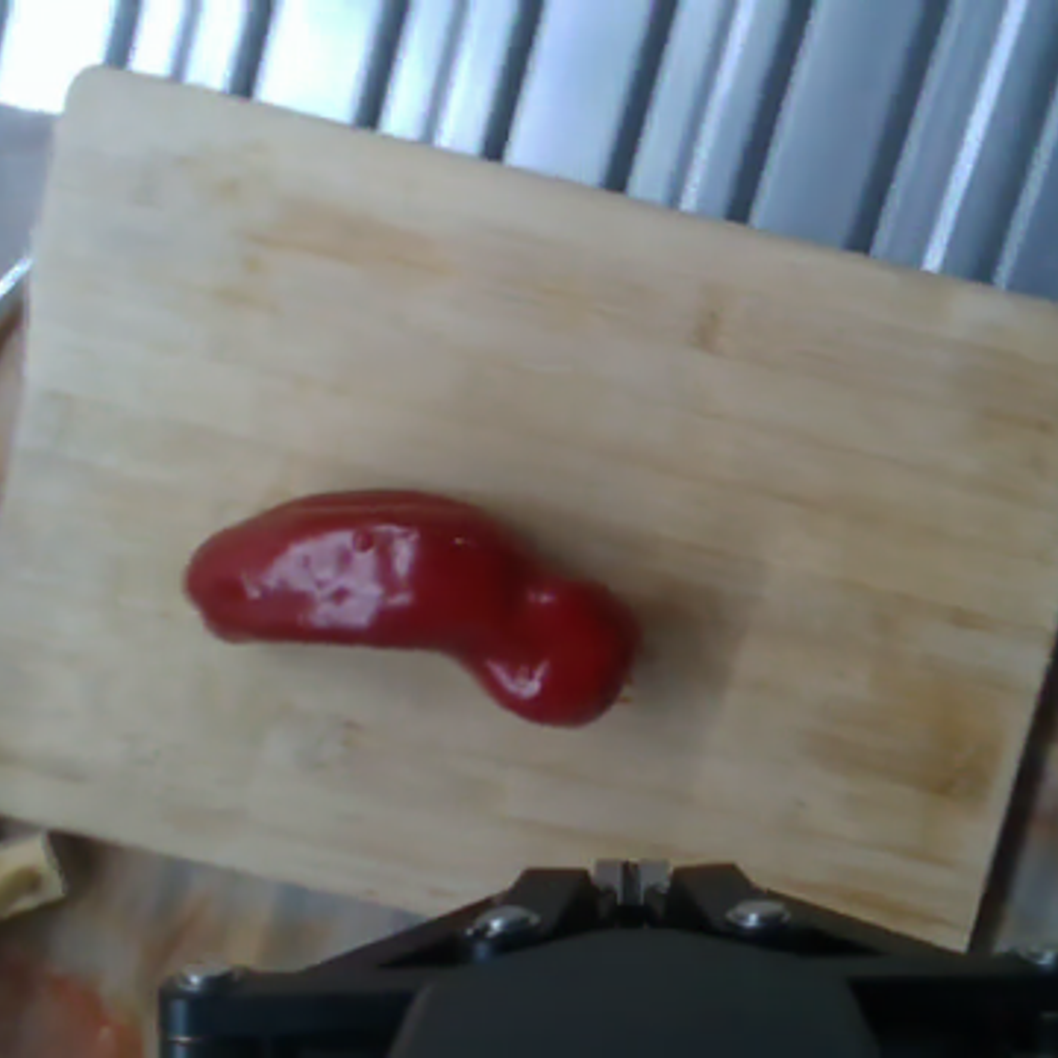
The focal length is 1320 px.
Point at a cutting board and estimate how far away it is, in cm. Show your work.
Pixel: (783, 427)
Endpoints: (20, 432), (1038, 686)
Size in pixels = sqrt((1038 - 20)^2 + (686 - 432)^2) = 1049 px
Physical size: about 32.7 cm
Distance = focal length * physical size / size in pixels = 1320 * 32.7 / 1049 = 41.1 cm
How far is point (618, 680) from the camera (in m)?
0.374
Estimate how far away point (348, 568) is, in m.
0.370
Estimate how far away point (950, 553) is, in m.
0.414
